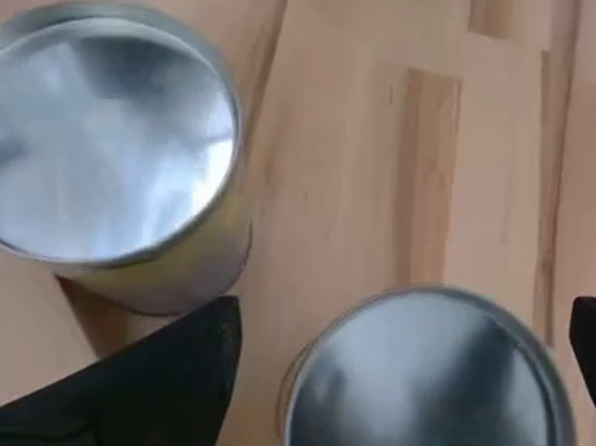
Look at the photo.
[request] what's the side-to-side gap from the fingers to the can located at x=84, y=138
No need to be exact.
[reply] 8 cm to the left.
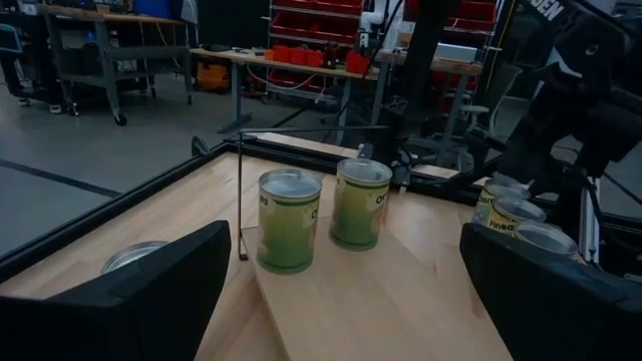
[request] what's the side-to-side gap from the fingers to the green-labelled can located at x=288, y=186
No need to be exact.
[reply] 5 cm to the left.
